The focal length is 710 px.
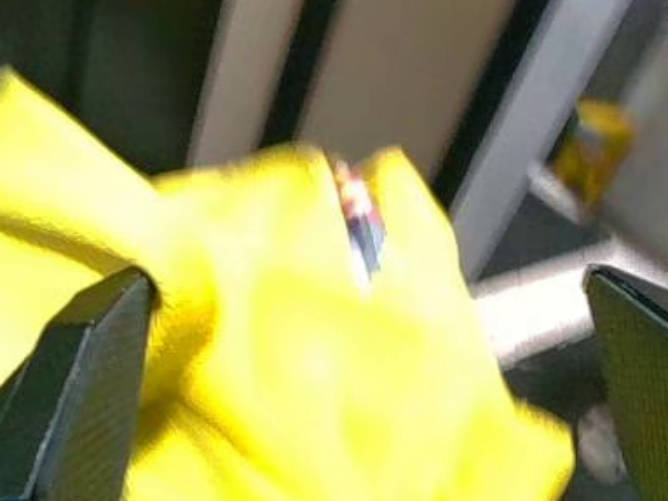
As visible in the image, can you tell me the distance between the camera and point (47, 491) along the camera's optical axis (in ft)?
0.227

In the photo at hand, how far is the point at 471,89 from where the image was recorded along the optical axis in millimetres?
1064

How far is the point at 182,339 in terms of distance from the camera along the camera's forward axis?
0.114m

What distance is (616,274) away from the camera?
0.107 meters

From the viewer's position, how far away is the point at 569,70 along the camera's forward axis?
111.9 cm

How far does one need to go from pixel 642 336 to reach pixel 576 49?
110.5 cm

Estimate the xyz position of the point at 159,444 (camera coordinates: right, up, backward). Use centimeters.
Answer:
(-2.8, -3.1, -11.4)

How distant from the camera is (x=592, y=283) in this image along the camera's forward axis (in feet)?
0.367

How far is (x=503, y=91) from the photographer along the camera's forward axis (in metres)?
1.057

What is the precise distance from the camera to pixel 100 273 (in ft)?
0.381

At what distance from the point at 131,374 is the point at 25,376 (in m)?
0.016

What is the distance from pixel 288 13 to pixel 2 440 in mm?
869

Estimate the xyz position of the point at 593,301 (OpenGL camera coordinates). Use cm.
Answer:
(4.0, -0.8, -11.2)

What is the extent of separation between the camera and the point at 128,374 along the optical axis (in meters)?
0.094

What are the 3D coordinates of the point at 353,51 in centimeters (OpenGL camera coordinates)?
(2.6, 27.0, -93.9)
